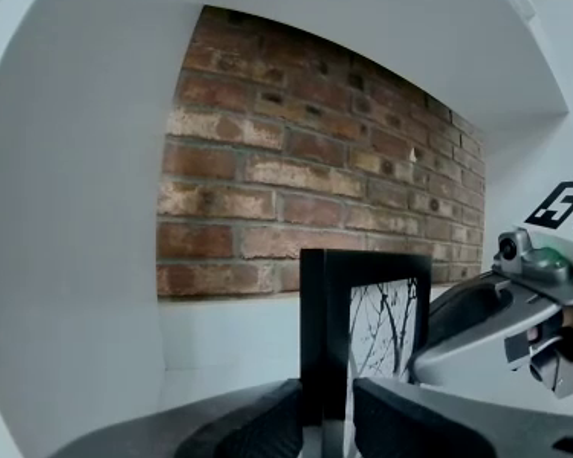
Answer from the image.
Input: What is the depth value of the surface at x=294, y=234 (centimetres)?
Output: Around 39.6 cm.
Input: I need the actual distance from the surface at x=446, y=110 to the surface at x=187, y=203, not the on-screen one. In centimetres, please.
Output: Roughly 72.3 cm in a straight line.
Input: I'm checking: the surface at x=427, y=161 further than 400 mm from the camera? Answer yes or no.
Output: Yes
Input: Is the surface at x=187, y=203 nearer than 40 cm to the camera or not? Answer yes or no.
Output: Yes
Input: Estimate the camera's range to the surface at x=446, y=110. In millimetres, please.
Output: Looks like 561 mm.
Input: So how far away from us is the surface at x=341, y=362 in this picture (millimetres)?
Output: Depth: 87 mm.
